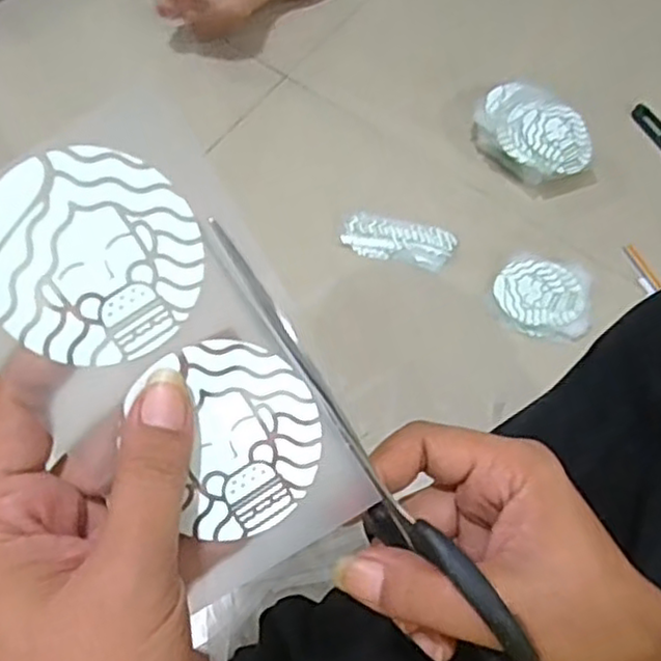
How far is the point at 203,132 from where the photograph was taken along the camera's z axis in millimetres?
758

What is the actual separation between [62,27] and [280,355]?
70.3cm

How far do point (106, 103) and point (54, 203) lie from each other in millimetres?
588

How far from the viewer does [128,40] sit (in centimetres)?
81.4

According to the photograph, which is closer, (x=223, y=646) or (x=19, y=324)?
(x=19, y=324)

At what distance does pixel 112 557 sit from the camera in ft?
0.695

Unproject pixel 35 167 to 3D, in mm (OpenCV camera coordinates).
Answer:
(-89, -49, 226)

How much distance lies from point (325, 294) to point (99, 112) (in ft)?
0.992

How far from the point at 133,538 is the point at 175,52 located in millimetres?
712

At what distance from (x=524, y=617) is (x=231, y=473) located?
116 millimetres

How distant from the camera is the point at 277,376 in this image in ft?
0.832

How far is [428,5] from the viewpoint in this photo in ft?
2.900

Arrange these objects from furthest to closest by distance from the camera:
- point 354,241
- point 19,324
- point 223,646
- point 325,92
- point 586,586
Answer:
point 325,92 → point 354,241 → point 223,646 → point 586,586 → point 19,324

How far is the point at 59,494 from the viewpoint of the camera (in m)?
0.230

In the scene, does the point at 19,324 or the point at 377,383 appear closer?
the point at 19,324

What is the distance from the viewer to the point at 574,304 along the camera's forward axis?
0.705m

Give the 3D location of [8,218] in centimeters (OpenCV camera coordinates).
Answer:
(-9.7, -3.3, 22.4)

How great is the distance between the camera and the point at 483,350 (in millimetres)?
688

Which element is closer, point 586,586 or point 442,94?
point 586,586

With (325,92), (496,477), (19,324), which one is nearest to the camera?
(19,324)

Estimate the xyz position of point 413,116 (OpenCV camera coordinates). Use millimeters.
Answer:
(91, -231, 812)

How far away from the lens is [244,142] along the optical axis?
767mm

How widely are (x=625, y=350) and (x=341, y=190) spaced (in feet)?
1.287
